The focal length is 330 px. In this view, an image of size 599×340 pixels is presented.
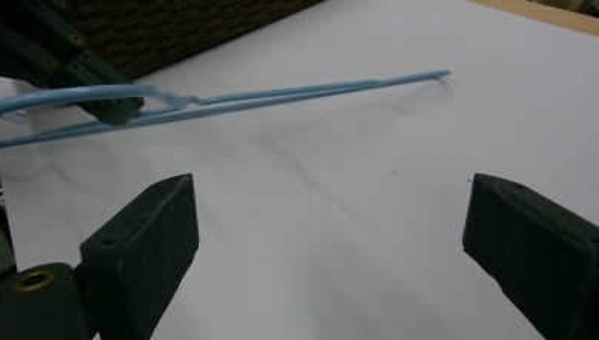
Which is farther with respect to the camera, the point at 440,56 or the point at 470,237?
the point at 440,56

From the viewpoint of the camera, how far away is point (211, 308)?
6.82 inches

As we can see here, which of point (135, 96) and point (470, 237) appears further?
point (135, 96)

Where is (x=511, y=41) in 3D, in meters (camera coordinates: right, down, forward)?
(0.210, -0.127, 0.323)

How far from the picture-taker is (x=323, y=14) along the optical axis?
1.311ft

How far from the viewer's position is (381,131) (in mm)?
253

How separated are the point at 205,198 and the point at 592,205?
24.0cm

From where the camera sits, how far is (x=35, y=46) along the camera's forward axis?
165mm

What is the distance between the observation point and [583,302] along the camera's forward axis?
64 millimetres

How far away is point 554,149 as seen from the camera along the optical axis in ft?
0.739

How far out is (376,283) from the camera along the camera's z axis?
0.573 feet

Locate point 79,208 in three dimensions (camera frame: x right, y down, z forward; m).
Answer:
(-0.151, 0.027, 0.226)

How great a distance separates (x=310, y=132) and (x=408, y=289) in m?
0.135

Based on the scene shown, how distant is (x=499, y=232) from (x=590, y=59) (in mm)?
315

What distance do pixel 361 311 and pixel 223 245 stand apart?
8.8cm

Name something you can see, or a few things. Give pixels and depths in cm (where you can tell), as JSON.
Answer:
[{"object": "hanger", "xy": [284, 94]}, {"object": "basket", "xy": [170, 18], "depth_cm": 32.0}]

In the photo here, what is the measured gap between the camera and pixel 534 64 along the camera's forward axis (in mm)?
294

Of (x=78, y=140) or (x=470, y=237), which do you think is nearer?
(x=470, y=237)
